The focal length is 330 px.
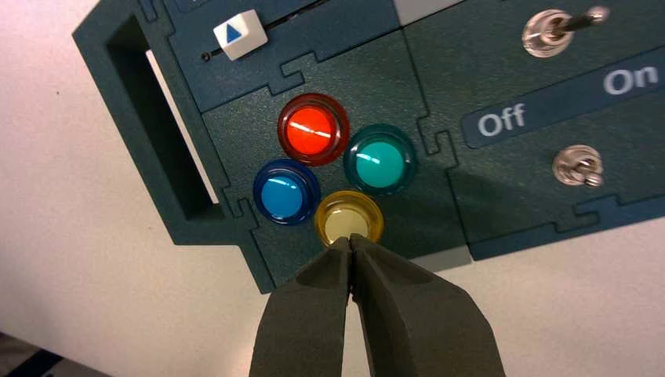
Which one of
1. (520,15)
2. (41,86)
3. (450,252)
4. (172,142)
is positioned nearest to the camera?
(520,15)

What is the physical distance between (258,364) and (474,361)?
0.045m

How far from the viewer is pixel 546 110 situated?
0.438ft

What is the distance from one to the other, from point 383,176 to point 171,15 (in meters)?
0.119

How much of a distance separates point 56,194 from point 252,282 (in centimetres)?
19.3

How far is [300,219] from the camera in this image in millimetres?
160

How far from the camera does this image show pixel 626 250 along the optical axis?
22.3 cm

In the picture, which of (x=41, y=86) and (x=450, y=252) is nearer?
(x=450, y=252)

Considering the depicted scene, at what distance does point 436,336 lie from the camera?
0.070 meters

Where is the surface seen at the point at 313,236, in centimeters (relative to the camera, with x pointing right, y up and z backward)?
(-0.9, -2.5, -16.6)

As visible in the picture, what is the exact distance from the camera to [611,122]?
131 millimetres

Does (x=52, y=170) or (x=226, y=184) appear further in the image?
(x=52, y=170)

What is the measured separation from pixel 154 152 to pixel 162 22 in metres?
0.062

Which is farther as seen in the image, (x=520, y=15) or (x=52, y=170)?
(x=52, y=170)

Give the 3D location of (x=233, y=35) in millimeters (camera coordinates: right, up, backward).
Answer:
(-39, 61, -134)

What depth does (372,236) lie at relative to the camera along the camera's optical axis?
0.155 m

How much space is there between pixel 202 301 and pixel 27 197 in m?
0.186

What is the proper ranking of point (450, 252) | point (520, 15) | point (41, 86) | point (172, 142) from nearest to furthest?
point (520, 15) → point (450, 252) → point (172, 142) → point (41, 86)

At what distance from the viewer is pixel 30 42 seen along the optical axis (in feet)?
0.850

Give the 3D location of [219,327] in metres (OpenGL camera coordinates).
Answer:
(-0.101, -0.128, -0.301)

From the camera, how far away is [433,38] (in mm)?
134

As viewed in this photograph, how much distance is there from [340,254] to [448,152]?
0.225 ft

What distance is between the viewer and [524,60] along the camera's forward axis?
131mm
